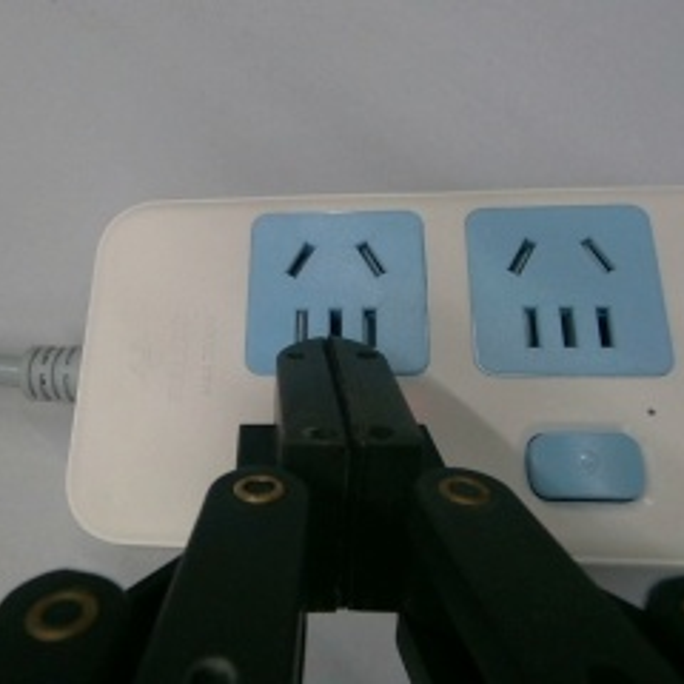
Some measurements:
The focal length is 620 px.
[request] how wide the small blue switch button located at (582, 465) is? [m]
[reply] 0.011 metres
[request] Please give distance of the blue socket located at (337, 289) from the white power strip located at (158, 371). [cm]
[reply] 3.7 centimetres
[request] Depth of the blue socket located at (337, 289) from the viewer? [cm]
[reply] 11.7 centimetres
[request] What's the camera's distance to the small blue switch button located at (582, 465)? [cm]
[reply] 10.1 centimetres
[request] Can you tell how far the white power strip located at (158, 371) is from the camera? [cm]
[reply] 11.7 centimetres
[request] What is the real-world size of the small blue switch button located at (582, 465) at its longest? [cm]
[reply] 1.8 centimetres
